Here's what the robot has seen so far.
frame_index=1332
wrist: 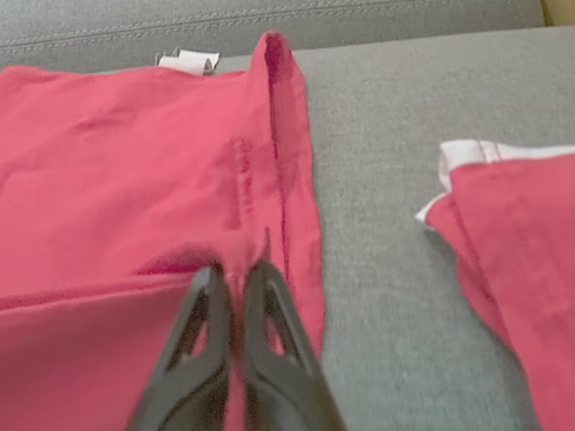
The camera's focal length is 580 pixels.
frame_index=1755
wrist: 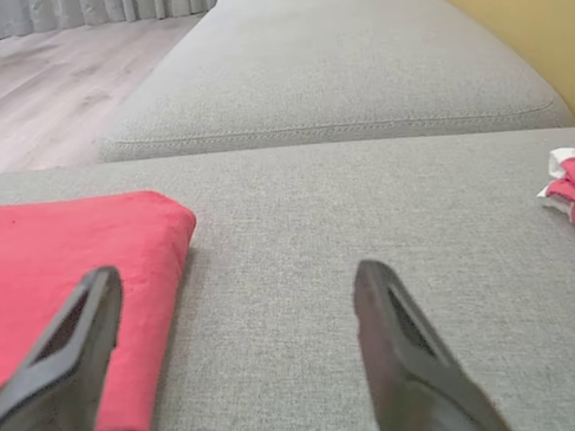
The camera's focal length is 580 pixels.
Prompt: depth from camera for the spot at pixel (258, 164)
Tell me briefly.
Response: About 17 in.

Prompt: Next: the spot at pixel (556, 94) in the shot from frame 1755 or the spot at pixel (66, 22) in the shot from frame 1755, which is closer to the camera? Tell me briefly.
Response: The spot at pixel (556, 94) in the shot from frame 1755 is in front.

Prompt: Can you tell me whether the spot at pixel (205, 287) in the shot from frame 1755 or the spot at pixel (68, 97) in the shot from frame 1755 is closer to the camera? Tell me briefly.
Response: Should be the spot at pixel (205, 287) in the shot from frame 1755.

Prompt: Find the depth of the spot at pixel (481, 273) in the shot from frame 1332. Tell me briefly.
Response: 7 in, roughly.

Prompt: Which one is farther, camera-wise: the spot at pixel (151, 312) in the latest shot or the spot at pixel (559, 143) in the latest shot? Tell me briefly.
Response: The spot at pixel (559, 143) in the latest shot is farther.

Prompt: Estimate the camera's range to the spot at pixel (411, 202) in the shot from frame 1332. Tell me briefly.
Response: Close to 9 in.

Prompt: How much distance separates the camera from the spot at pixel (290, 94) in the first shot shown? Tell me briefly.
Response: 11 in.

